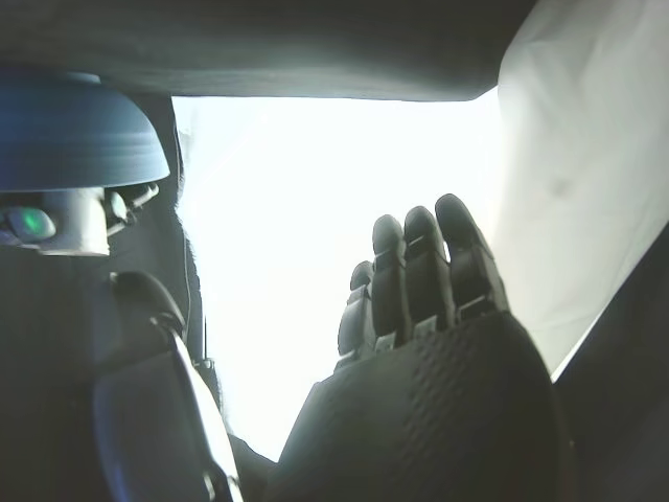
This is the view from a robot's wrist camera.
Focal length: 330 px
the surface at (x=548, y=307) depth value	26.7 cm
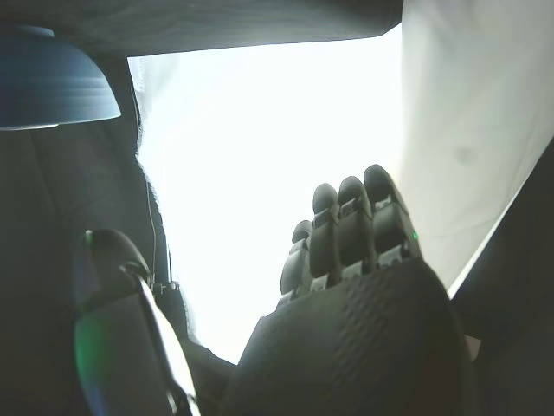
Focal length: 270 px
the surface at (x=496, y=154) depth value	22.4 cm
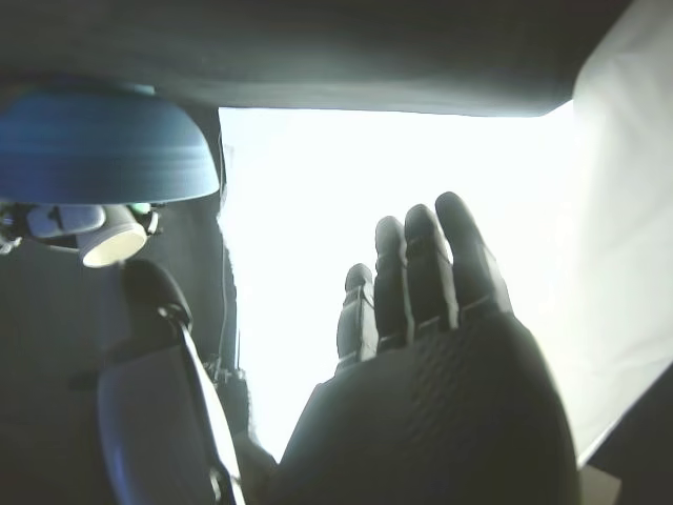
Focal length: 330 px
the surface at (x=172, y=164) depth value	20.6 cm
